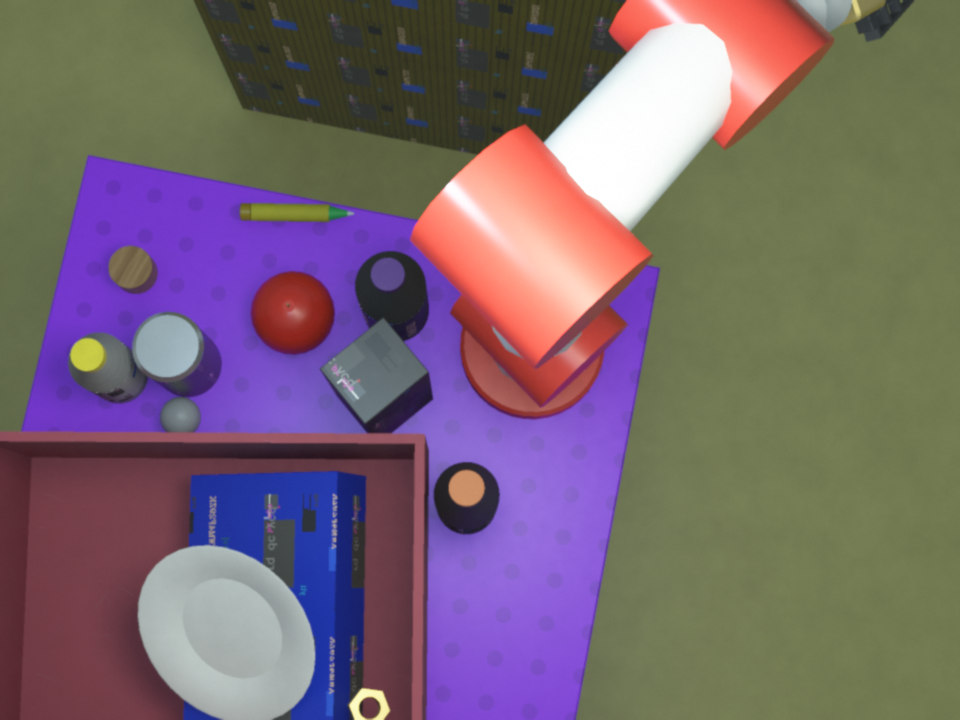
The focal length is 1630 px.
<question>What is the distance between the plate at column 226, row 634 and the spot at pixel column 325, row 668, measured point to point in feet?</question>
<answer>0.3</answer>
<question>At what distance from the camera does the ball at column 180, row 415 appear in feet?</question>
<answer>5.2</answer>
<question>which one closer to camera, the plate at column 226, row 634 or the spot at pixel column 692, row 54?</question>
<answer>spot at pixel column 692, row 54</answer>
<question>What's the camera depth reading for the cylinder at column 133, row 269 in feet?</question>
<answer>5.3</answer>
